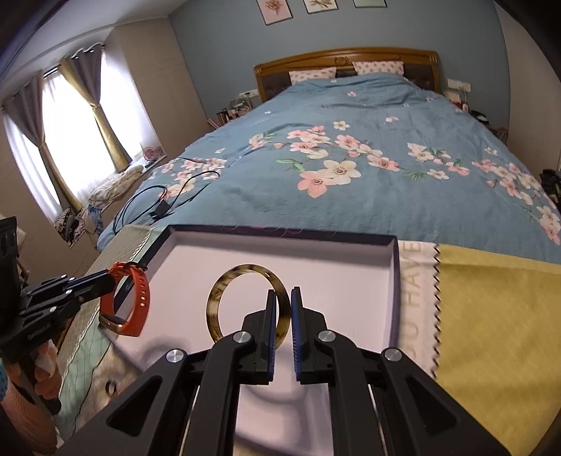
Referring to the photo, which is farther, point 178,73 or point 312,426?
point 178,73

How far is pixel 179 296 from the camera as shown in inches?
8.95

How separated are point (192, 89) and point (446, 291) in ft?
10.170

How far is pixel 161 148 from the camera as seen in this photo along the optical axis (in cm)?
201.3

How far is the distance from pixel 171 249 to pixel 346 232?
0.249m

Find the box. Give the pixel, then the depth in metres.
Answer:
(351, 281), 0.190 metres

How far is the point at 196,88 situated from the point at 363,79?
210.3cm

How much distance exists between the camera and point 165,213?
63.8 cm

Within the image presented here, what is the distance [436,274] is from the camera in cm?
16.4

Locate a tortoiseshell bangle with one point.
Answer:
(217, 298)

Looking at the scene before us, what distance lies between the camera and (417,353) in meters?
0.127

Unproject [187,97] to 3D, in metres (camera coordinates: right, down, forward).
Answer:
(-1.188, -1.840, 2.074)

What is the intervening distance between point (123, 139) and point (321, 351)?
9.216 feet

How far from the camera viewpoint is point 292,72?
1.555 meters

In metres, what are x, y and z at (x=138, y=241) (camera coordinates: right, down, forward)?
(-0.274, -0.003, 0.348)

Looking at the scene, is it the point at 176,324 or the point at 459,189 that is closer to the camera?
the point at 176,324

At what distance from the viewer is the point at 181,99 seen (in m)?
2.014

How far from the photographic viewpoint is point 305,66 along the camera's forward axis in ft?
4.905

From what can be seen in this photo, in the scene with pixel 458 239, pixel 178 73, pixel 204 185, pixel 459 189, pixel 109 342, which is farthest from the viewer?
pixel 178 73
